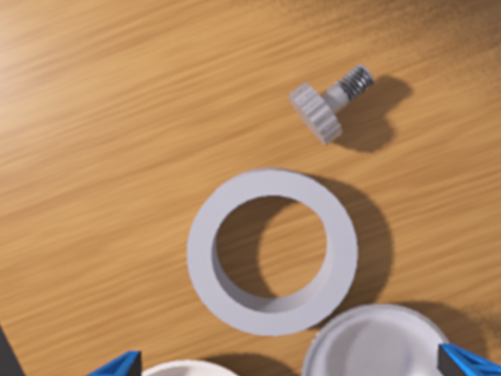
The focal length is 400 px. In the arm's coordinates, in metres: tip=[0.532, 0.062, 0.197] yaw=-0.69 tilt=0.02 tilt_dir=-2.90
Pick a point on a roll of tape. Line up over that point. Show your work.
Roll of tape: at (284, 307)
Going straight down, the gripper lands at: (277, 248)
Error right in the image ~ 0.003 m
Error up in the image ~ -0.035 m
Image right, in the arm's axes = (cos(yaw), sin(yaw)) = (cos(-0.69), sin(-0.69)) = (0.771, -0.637)
Image up, in the arm's axes = (-sin(yaw), cos(yaw)) = (0.637, 0.771)
Move = error right * image right + error up * image up = 0.003 * (0.771, -0.637) + (-0.035) * (0.637, 0.771) = (-0.020, -0.029) m
Goal = tip + move = (0.532, 0.062) + (-0.020, -0.029) = (0.512, 0.033) m
Length of the move = sqrt((-0.020)**2 + (-0.029)**2) = 0.035 m
Lined up before moving (within 0.02 m)? 0.035 >= 0.02, so no
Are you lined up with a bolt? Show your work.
Bolt: at (331, 100)
Going straight down, the gripper lands at: (277, 248)
Error right in the image ~ 0.031 m
Error up in the image ~ 0.097 m
Image right, in the arm's axes = (cos(yaw), sin(yaw)) = (cos(-0.69), sin(-0.69)) = (0.771, -0.637)
Image up, in the arm's axes = (-sin(yaw), cos(yaw)) = (0.637, 0.771)
Move = error right * image right + error up * image up = 0.031 * (0.771, -0.637) + 0.097 * (0.637, 0.771) = (0.086, 0.055) m
Goal = tip + move = (0.532, 0.062) + (0.086, 0.055) = (0.618, 0.117) m
Length of the move = sqrt(0.086**2 + 0.055**2) = 0.102 m
Lined up (within 0.02 m)? 0.102 >= 0.02, so no
